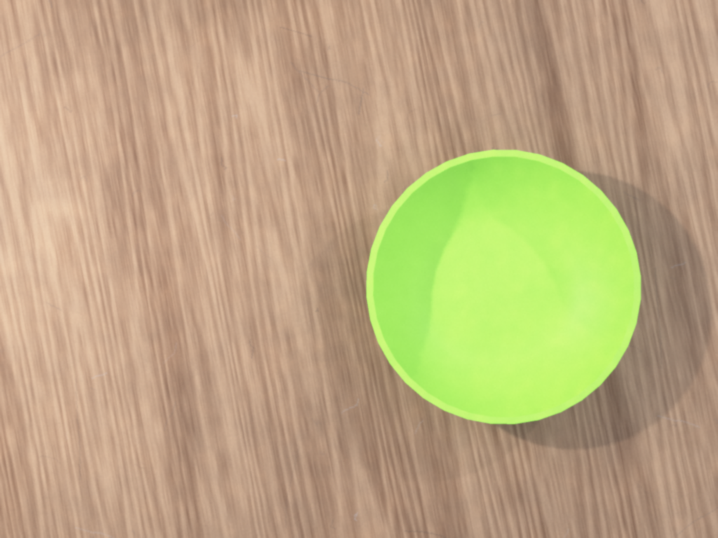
**Length of the straight line joining the bowl seen at <503, 286> and the point at <374, 11> in centimetres?**
15.2 cm

**Give an estimate of the distance between the point at <365, 98> and the point at <553, 270>. Give it in centimetres.**
12.6 cm

**Estimate depth: the bowl seen at <503, 286>. Give it in centimetres.**
47.3 cm

**The point at <553, 270> is how far from the camera in centimetres?**
47.3 cm

**Give the depth of the point at <524, 173> relative to the camera. Give it in centimetres.**
45.7 cm

